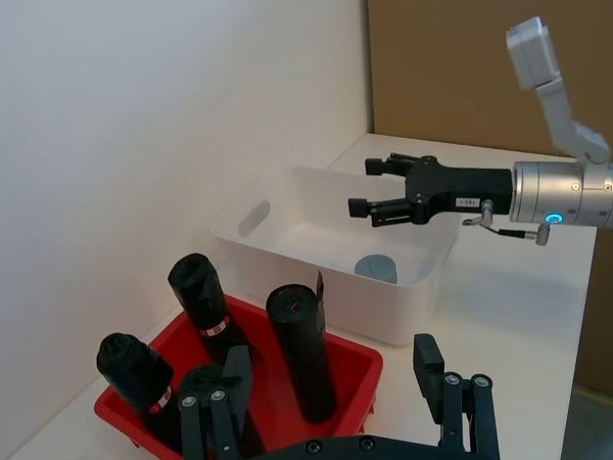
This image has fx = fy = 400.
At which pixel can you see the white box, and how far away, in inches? [363, 314], 18.1 in
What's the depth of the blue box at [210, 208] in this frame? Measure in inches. no blue box visible
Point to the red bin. [370, 361]
